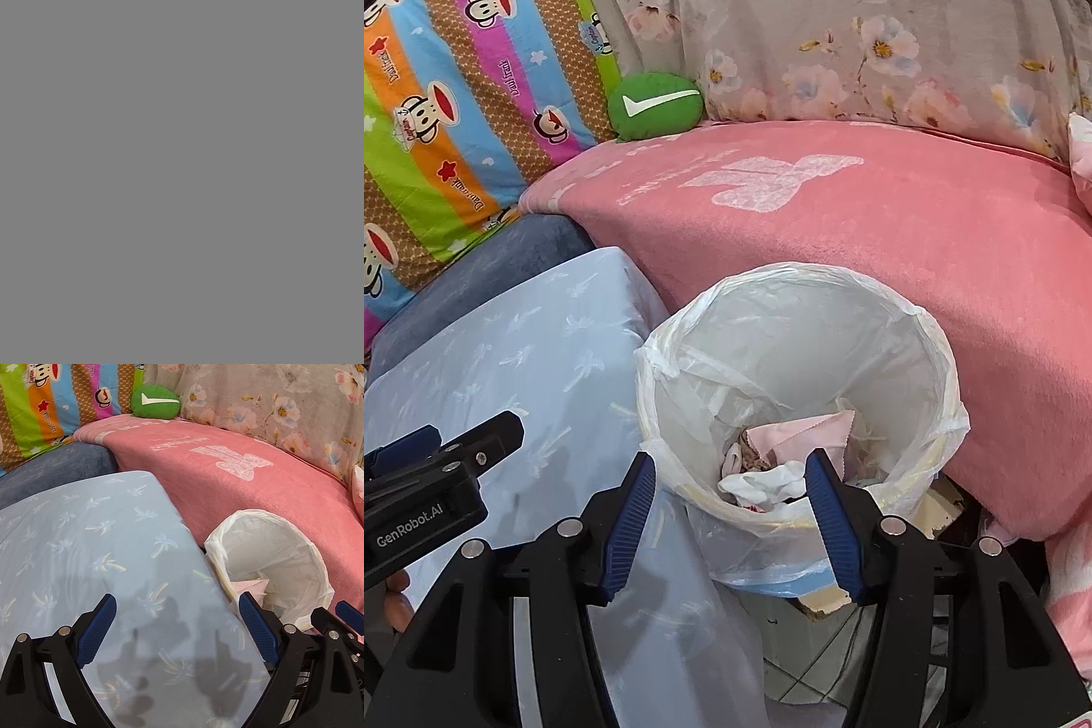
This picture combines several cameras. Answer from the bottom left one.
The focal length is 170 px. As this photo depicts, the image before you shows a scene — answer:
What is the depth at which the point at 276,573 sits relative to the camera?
381 millimetres

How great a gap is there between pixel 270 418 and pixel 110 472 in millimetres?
871

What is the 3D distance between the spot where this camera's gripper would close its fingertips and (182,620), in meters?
0.083

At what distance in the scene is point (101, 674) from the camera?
5.35 inches

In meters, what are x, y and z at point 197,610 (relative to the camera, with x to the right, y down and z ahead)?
(0.019, 0.080, 0.203)

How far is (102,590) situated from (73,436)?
3.372 feet

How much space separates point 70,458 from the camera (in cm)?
55.4

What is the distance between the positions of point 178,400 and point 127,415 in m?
0.372

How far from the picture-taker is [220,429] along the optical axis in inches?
30.95

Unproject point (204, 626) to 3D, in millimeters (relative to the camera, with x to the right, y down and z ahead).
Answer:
(27, 96, 190)

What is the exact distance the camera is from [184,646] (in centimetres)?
17.3

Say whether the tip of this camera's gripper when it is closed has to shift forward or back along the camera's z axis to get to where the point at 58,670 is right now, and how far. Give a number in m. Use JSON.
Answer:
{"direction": "back", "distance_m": 0.090}

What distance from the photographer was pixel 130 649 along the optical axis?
0.162m

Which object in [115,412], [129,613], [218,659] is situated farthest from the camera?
[115,412]

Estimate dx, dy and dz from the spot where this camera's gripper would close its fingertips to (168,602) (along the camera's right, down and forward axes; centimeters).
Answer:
(-1.3, 3.5, 7.7)

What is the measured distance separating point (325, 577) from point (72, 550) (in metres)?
0.451

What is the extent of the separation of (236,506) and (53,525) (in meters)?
0.403

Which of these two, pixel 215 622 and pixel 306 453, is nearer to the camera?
pixel 215 622

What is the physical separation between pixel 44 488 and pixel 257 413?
1080mm

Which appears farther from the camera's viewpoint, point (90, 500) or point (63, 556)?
point (90, 500)

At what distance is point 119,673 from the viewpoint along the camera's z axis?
0.141 metres

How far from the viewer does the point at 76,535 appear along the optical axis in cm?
26.3

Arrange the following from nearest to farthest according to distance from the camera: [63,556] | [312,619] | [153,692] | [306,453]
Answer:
[312,619], [153,692], [63,556], [306,453]

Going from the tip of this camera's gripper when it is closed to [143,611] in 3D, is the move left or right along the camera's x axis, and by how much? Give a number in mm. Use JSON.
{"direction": "left", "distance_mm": 44}

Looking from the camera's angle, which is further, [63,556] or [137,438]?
[137,438]

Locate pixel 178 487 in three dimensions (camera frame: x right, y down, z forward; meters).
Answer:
(-0.010, -0.166, 0.467)

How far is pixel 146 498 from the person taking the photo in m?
0.350
